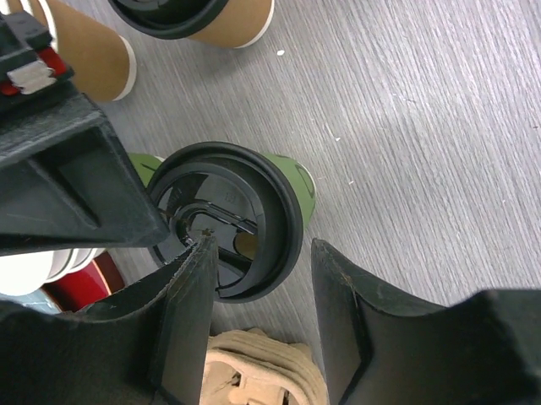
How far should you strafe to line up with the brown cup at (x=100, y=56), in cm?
From here, 13.0 centimeters left.

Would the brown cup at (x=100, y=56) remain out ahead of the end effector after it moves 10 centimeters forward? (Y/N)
Y

